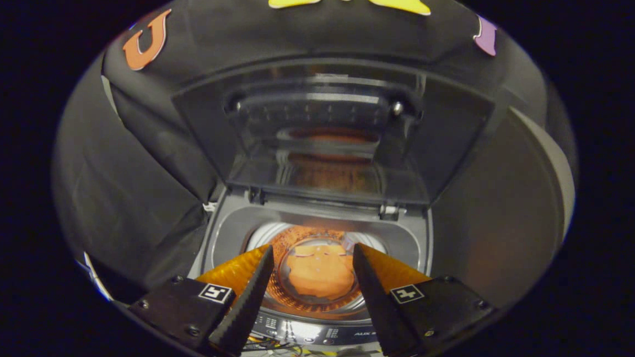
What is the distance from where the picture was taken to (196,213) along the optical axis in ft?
3.101

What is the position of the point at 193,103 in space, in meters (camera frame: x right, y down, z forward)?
(-0.143, -0.100, 0.149)

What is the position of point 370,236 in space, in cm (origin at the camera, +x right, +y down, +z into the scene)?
(9.0, 11.4, 28.1)

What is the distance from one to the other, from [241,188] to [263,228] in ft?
0.327

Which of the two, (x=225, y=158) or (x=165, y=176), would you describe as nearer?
(x=225, y=158)

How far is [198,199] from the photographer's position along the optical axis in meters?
0.923

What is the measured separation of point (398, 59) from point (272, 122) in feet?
1.298

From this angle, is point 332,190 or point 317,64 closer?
point 317,64

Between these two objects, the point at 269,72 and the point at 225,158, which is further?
the point at 225,158

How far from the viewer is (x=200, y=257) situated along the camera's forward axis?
9.07 inches

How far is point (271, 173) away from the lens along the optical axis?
23.7 centimetres

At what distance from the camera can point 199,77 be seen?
364mm

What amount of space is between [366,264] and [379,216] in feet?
0.484

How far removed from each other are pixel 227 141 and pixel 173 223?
1.040 metres

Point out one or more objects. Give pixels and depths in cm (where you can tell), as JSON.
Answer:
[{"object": "pale curved panel", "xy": [555, 165]}, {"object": "orange garment", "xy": [320, 275]}, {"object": "top-loading washing machine", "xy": [224, 236], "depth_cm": 27.5}, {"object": "drum", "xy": [285, 291]}]

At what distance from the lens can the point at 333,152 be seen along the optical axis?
7.39 inches

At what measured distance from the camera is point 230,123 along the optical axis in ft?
0.567

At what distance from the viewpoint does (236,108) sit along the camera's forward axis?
0.510 feet
